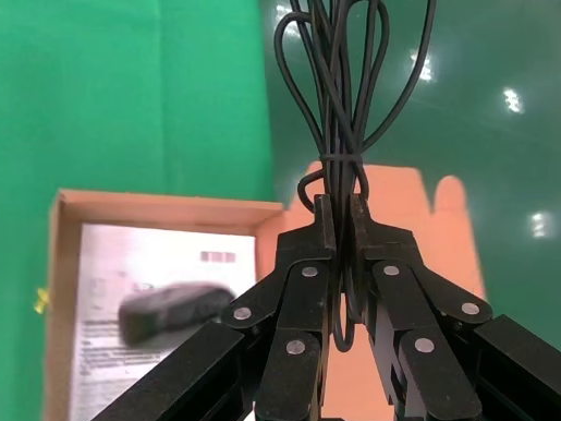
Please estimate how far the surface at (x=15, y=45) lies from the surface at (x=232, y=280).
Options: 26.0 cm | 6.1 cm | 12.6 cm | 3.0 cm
26.0 cm
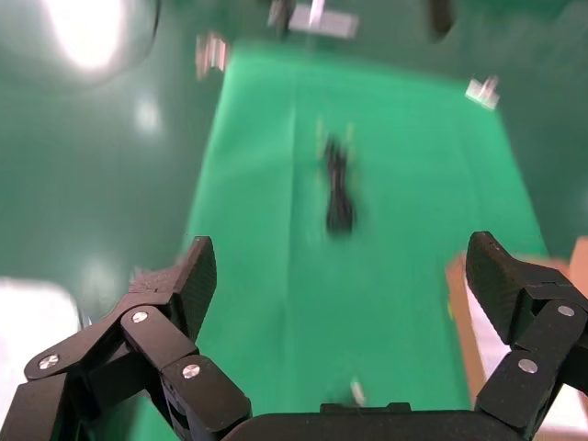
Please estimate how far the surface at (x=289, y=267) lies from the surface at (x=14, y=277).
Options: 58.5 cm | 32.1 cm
32.1 cm
